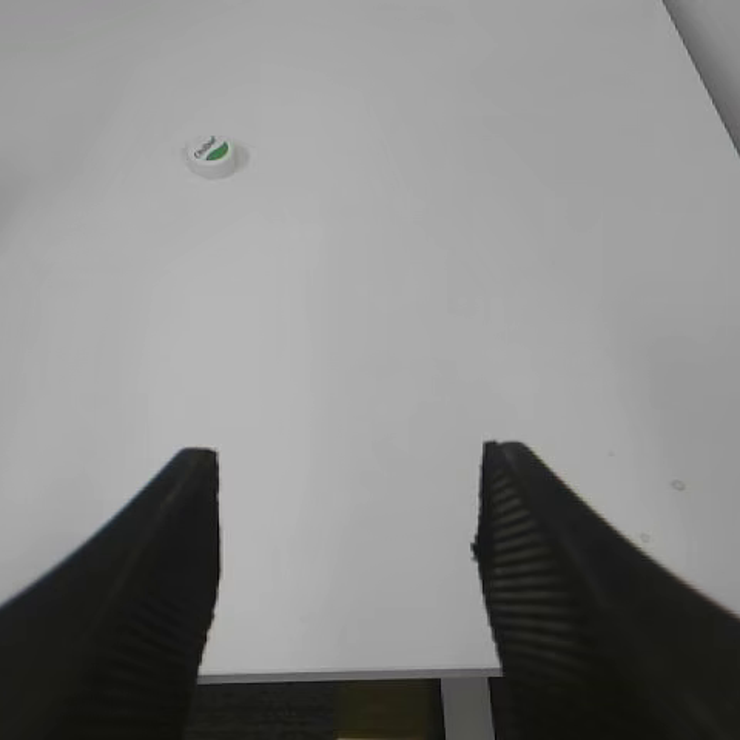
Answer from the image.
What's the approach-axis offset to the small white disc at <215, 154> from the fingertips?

About 40.5cm

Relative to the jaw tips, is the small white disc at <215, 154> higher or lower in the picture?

Higher

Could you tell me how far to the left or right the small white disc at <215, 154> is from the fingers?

8.4cm left

